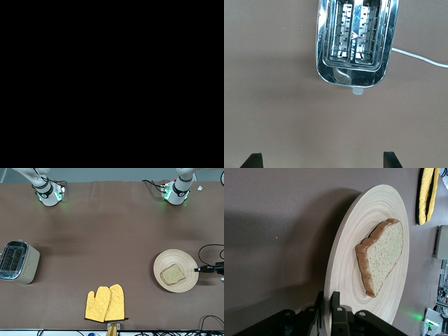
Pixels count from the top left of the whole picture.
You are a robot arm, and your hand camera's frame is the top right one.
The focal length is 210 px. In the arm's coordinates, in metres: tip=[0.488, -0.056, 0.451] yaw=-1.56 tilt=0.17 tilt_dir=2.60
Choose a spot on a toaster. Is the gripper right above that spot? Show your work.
Toaster: at (358, 22)
Where the gripper would land: (341, 76)
Error right in the image ≈ 0.033 m
Error up in the image ≈ 0.108 m
Image right, in the arm's axes = (cos(yaw), sin(yaw)) = (cos(-1.56), sin(-1.56)) = (0.011, -1.000)
Image up, in the arm's axes = (-sin(yaw), cos(yaw)) = (1.000, 0.011)
Move = error right · image right + error up · image up = 0.033 · (0.011, -1.000) + 0.108 · (1.000, 0.011) = (0.108, -0.032) m
Goal = tip + move = (0.488, -0.056) + (0.108, -0.032) = (0.596, -0.088) m
Distance to move = √(0.108² + (-0.032)²) = 0.113 m
Lined up (within 0.02 m)? 0.113 ≥ 0.02, so no
